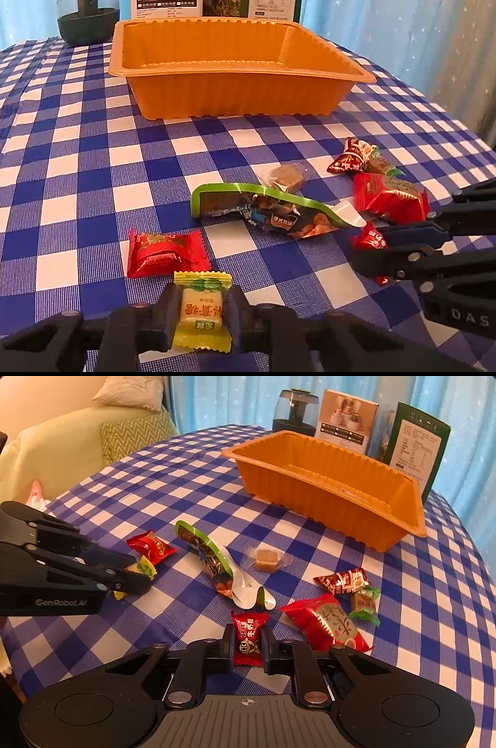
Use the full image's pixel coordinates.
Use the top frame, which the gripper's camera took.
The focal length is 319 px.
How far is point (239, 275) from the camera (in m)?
0.19
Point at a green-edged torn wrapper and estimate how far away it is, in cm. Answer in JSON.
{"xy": [269, 211], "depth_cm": 19.5}
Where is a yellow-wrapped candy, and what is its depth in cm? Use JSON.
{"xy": [200, 309], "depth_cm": 14.2}
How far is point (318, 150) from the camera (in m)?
0.29
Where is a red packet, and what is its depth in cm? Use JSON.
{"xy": [165, 252], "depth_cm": 17.5}
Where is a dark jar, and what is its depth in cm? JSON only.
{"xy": [88, 4], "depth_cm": 49.0}
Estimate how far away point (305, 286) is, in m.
0.18
